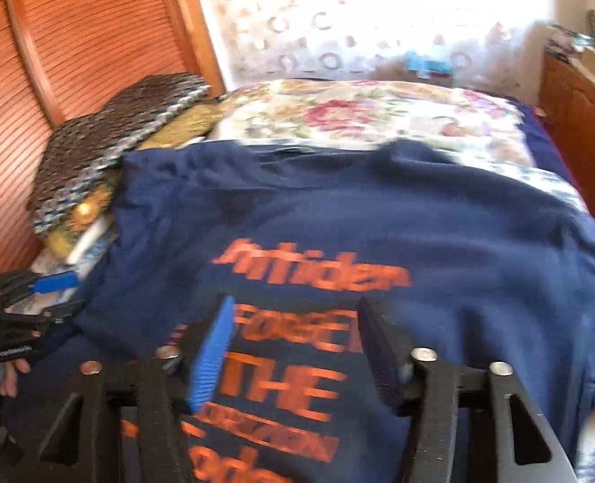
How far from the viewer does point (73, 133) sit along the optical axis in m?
0.282

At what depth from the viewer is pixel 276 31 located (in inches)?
61.68

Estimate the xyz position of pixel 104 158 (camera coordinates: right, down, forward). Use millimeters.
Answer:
(-218, -91, 245)

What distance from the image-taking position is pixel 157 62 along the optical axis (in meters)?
0.855

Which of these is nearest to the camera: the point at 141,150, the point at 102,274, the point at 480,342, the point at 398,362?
the point at 398,362

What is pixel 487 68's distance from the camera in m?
1.233

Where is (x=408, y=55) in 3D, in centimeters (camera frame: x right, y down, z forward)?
(74.7, -122.3, 141.0)

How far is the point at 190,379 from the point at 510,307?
0.600 ft

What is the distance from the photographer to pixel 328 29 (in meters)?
1.465

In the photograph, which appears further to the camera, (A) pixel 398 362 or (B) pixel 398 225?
(B) pixel 398 225

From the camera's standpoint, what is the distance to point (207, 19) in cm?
157.4

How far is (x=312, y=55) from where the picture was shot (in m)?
1.652

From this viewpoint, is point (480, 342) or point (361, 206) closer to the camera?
point (480, 342)

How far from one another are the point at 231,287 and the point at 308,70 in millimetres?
2038

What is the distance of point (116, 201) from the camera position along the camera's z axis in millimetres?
256

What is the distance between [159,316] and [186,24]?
1337 millimetres

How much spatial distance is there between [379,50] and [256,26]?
0.918 metres
